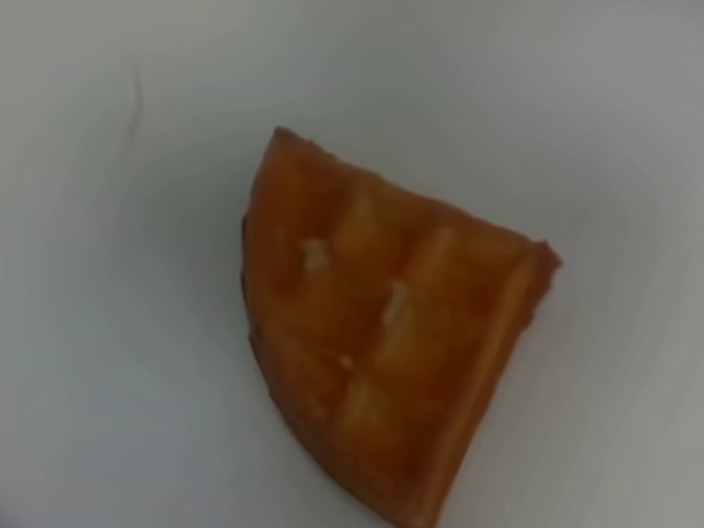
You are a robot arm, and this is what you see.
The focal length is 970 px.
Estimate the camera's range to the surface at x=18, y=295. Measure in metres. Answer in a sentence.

I'd estimate 0.303 m.

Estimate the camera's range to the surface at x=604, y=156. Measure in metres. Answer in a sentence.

I'd estimate 0.298 m.

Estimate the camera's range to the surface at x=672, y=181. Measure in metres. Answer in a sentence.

I'd estimate 0.293 m.

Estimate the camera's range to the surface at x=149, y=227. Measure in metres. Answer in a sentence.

I'd estimate 0.305 m.

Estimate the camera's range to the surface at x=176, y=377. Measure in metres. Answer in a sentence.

I'd estimate 0.286 m.

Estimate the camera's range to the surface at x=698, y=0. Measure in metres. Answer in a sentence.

I'd estimate 0.315 m.

